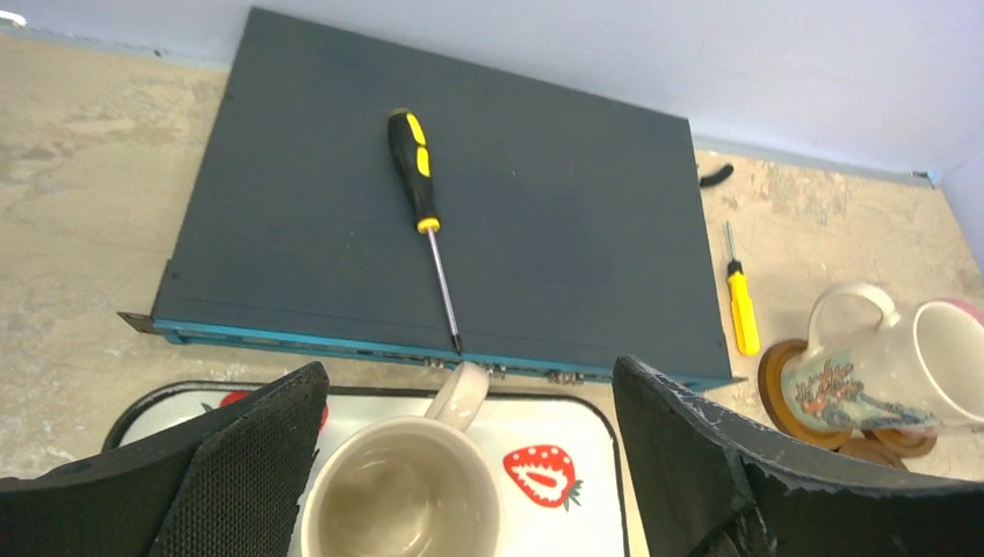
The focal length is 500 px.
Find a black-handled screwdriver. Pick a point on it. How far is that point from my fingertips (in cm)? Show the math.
Where the fingertips would meet: pixel (473, 368), depth ≈ 14.8 cm
Black-handled screwdriver: pixel (407, 142), depth ≈ 38.9 cm
Ahead = object depth - fingertip depth = 38.9 - 14.8 = 24.1 cm
Right of the fingertips ≈ -6.4 cm
Down from the fingertips ≈ -13.5 cm
Total distance = sqrt(ahead^2 + right^2 + down^2) = sqrt(24.1^2 + (-6.4)^2 + (-13.5)^2) = 28.4 cm
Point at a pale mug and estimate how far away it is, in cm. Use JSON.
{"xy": [899, 382], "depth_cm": 37.2}
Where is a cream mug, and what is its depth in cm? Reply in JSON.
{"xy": [404, 490], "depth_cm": 34.2}
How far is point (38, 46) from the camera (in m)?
0.402
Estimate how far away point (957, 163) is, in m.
0.728
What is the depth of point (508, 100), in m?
0.469
